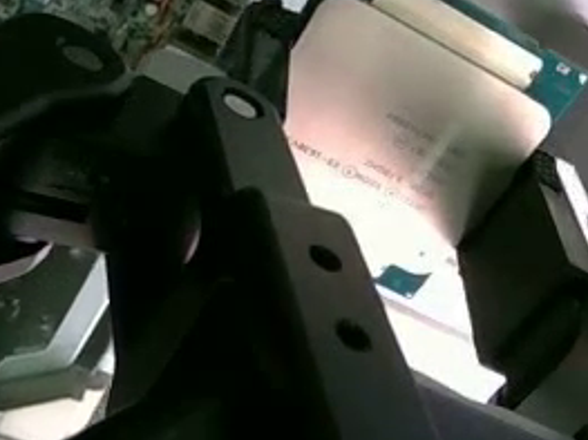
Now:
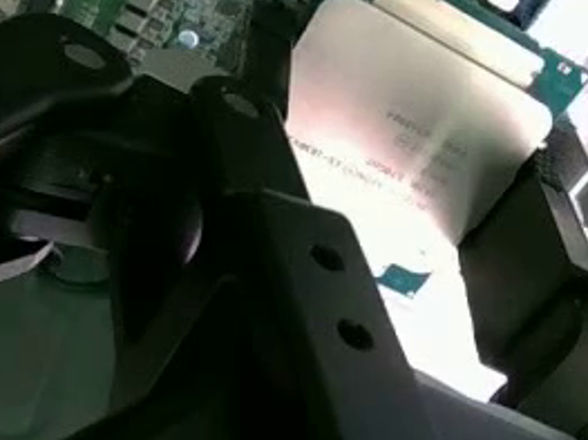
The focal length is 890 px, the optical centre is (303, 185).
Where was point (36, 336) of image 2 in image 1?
out of view
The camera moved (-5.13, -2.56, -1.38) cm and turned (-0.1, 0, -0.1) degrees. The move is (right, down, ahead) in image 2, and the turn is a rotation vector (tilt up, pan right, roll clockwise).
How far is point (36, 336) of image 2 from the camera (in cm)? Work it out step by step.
Match in image 1: out of view, so can't triangulate
Estimated depth ≈ 33.4 cm
